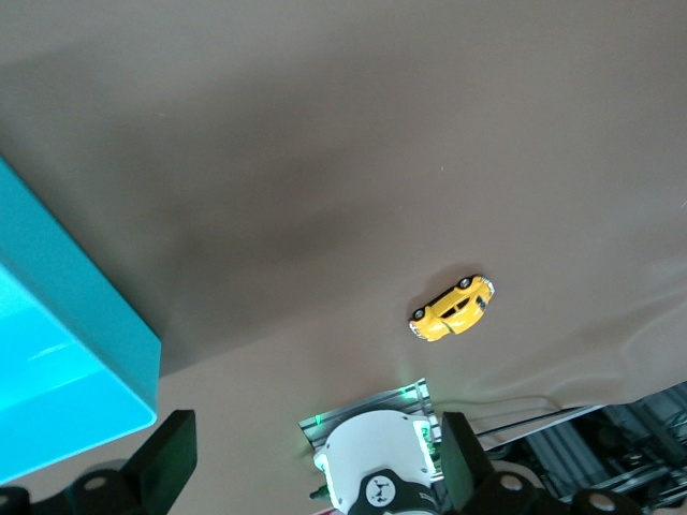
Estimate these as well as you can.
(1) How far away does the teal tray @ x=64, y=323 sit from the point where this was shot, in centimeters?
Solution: 32.8
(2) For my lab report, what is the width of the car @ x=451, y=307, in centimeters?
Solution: 5.3
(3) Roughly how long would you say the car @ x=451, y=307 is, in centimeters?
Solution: 11.0
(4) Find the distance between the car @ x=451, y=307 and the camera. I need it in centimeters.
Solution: 50.2
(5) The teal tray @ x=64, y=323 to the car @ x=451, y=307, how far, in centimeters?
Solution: 39.1
